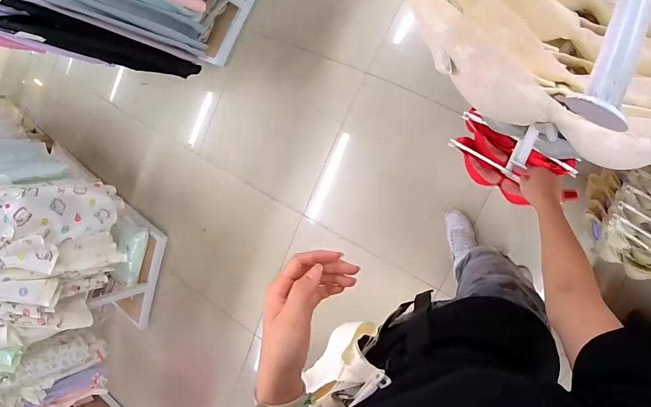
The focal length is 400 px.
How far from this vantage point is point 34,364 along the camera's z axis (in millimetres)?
1061

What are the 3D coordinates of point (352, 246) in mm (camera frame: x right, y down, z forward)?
(101, 162, 1511)

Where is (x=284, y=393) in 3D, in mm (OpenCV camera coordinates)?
(-44, 183, 359)

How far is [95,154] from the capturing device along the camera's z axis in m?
1.916

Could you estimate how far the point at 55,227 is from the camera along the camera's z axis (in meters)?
1.129

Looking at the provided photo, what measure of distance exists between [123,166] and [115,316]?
32.22 inches

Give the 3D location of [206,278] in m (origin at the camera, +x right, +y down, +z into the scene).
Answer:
(-0.542, 0.331, 1.731)

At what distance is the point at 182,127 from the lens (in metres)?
1.812

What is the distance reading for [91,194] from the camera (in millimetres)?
1310

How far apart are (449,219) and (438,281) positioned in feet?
0.715

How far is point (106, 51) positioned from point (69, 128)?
4.452 ft

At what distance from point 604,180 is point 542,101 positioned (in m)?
0.735

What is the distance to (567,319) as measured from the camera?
1.160 feet

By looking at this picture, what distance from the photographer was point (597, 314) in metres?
0.326

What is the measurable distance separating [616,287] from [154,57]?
169.8 cm

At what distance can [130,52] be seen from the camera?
3.424ft

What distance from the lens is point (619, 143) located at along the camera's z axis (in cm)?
23.0
